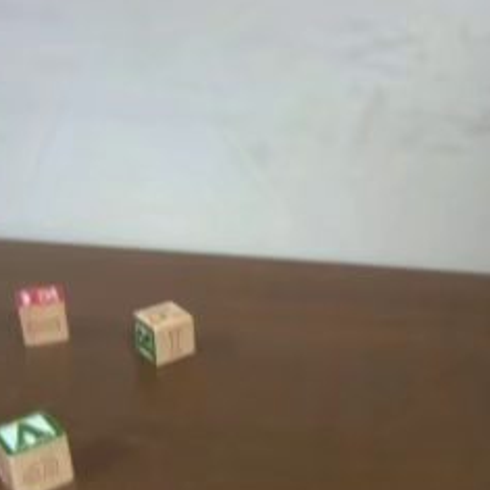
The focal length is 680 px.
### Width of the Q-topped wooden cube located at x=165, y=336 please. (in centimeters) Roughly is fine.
About 4 centimeters.

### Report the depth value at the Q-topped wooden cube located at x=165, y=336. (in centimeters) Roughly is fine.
About 46 centimeters.

